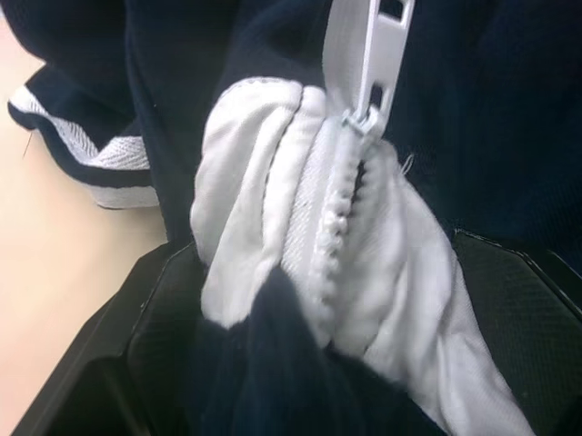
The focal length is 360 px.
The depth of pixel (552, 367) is 6.2 cm.
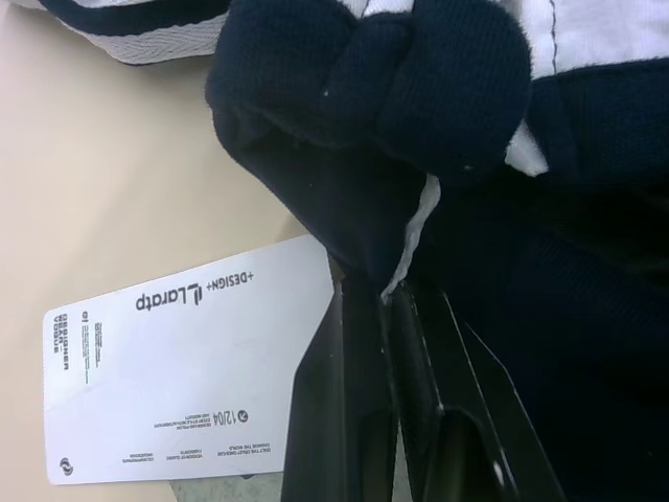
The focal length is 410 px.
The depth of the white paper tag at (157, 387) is 11.8 cm.
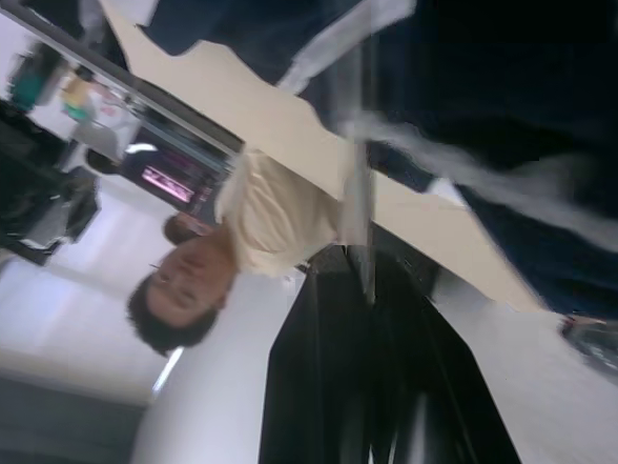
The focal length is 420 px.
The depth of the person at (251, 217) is 91.1 cm.
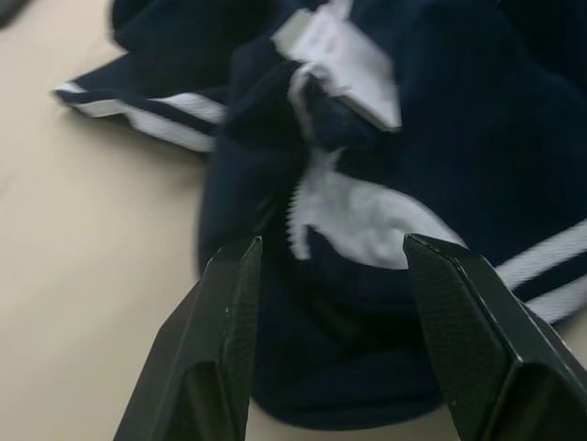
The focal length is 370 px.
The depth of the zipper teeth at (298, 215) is 15.1 cm.
